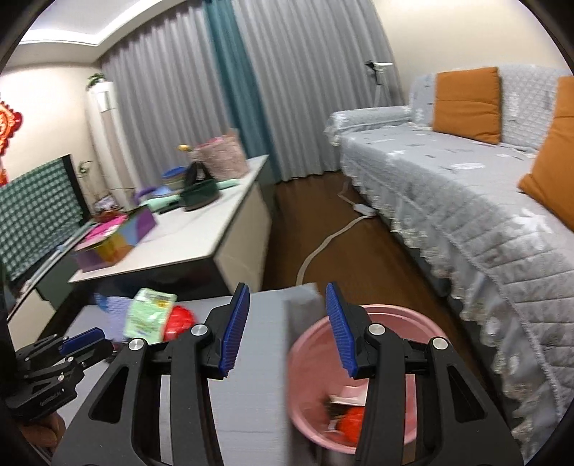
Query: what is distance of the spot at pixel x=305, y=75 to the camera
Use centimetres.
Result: 168.7 cm
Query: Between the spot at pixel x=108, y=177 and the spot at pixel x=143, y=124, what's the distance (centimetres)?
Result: 70.4 cm
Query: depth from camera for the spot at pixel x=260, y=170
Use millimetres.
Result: 1021 mm
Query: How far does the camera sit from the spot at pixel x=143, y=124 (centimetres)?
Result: 180.9 cm
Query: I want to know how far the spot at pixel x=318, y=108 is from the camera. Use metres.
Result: 1.844 m
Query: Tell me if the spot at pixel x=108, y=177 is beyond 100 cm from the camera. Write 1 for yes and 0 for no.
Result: 1
